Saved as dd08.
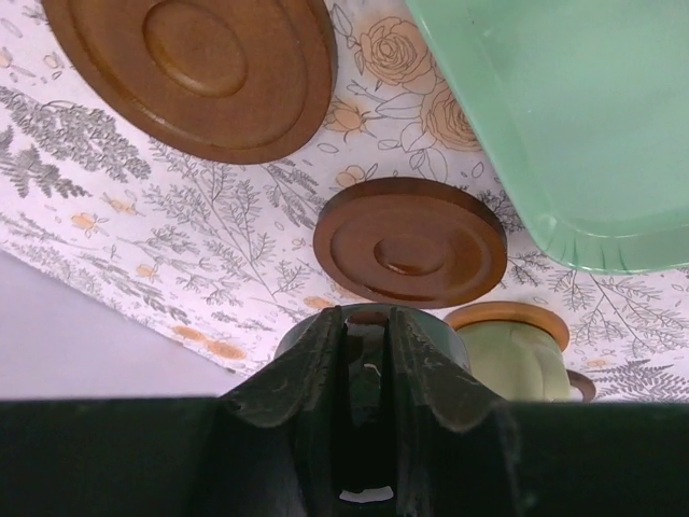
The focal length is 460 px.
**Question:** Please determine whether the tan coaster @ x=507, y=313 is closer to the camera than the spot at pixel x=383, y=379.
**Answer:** No.

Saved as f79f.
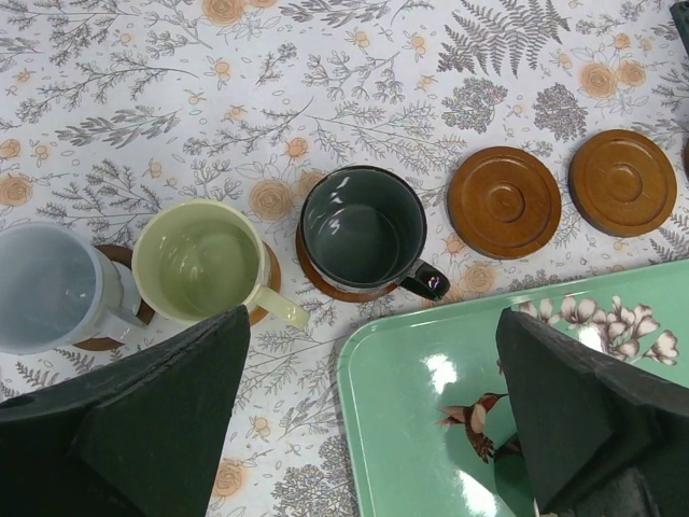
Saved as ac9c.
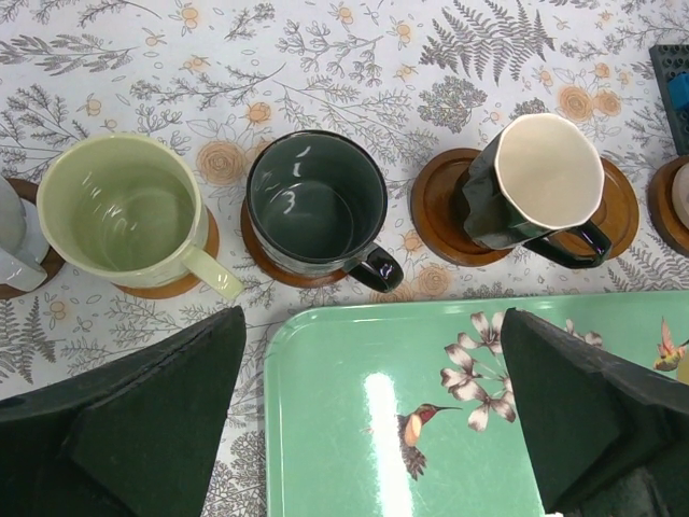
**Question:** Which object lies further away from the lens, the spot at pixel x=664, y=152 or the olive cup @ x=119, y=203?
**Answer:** spot at pixel x=664, y=152

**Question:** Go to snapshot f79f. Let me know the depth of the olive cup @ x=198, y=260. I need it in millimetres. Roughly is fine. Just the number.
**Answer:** 408

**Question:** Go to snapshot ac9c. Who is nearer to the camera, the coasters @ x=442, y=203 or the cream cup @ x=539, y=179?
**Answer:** cream cup

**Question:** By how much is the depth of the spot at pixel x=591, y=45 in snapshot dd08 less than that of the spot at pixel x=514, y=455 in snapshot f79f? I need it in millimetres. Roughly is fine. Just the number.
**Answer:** 242

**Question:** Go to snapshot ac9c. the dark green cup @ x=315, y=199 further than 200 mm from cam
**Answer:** Yes.

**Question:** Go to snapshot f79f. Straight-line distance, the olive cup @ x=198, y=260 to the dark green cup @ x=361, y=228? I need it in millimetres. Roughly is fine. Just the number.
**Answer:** 144

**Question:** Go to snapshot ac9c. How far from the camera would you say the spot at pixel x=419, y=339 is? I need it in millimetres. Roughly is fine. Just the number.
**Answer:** 386

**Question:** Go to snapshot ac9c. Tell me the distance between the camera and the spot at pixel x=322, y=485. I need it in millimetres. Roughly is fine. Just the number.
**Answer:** 352

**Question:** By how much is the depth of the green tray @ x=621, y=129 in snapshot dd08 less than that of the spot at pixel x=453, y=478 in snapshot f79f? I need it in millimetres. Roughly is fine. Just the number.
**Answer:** 214

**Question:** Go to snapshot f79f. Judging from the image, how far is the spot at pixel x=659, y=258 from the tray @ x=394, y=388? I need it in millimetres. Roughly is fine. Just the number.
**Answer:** 294

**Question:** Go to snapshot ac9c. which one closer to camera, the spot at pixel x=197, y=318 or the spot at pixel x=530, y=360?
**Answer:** spot at pixel x=530, y=360

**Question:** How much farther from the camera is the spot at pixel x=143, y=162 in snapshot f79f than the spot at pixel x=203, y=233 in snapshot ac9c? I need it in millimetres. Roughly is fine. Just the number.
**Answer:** 121

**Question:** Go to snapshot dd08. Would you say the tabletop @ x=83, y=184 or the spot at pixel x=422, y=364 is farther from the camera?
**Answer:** tabletop @ x=83, y=184

